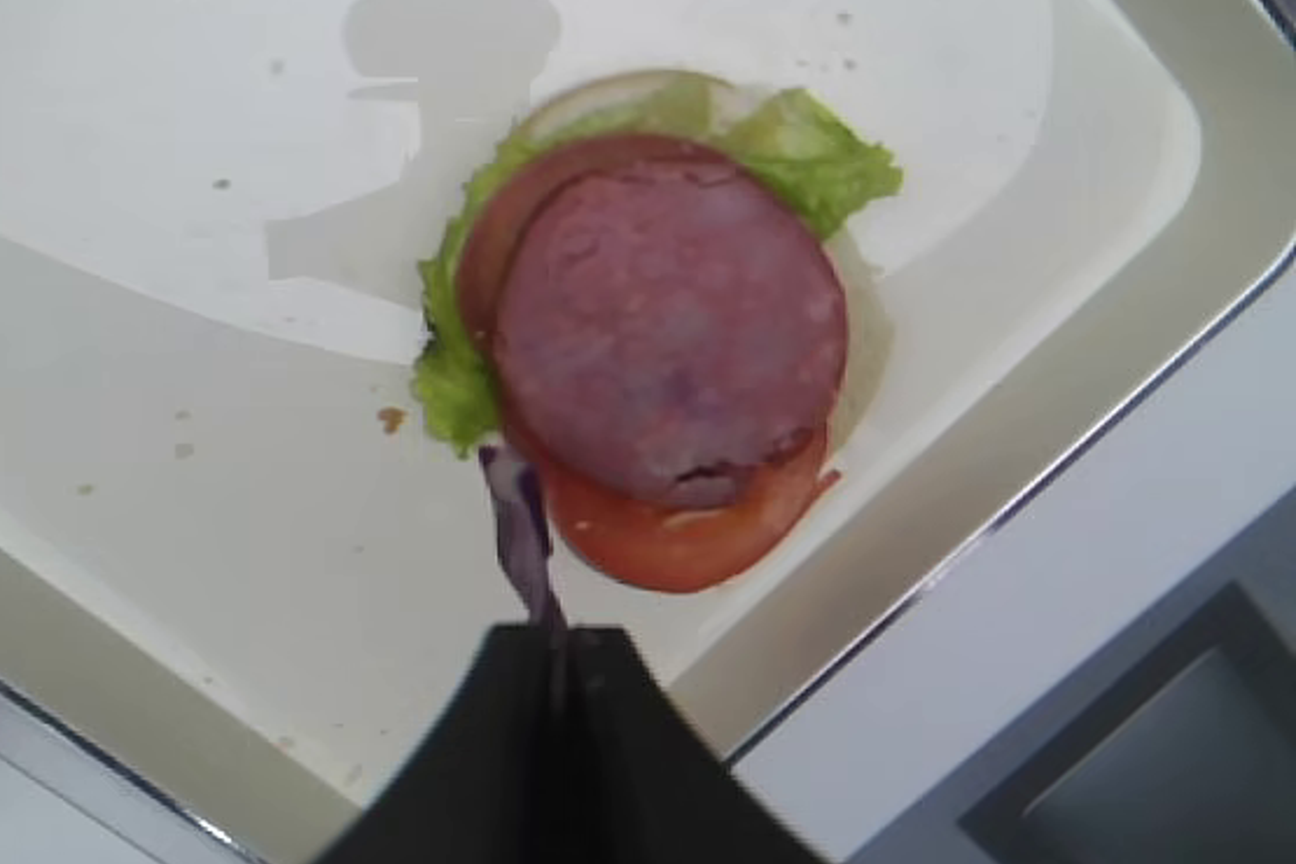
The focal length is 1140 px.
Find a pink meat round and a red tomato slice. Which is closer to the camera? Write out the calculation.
Pink meat round: at (671, 337), depth ≈ 20.1 cm
Red tomato slice: at (638, 545), depth ≈ 22.2 cm
Depths: 20.1 < 22.2
Closer to the camera: pink meat round
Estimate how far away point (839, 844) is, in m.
0.28
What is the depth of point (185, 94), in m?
0.21
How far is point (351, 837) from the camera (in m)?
0.08
